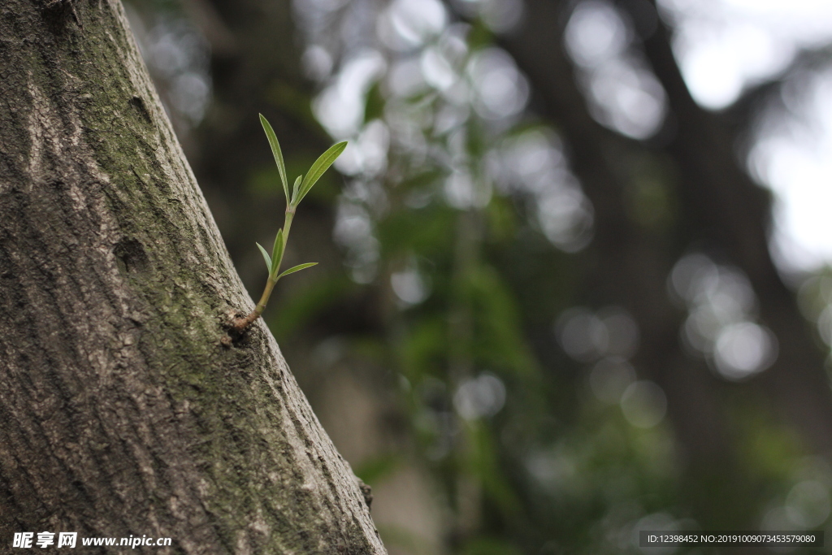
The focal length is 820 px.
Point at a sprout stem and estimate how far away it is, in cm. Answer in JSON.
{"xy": [270, 282], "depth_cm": 28.0}
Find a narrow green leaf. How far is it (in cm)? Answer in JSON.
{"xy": [276, 153], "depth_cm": 31.8}
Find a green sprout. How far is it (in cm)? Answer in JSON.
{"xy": [290, 210], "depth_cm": 29.0}
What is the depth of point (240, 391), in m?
0.291
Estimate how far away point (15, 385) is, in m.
0.286
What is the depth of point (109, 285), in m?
0.289
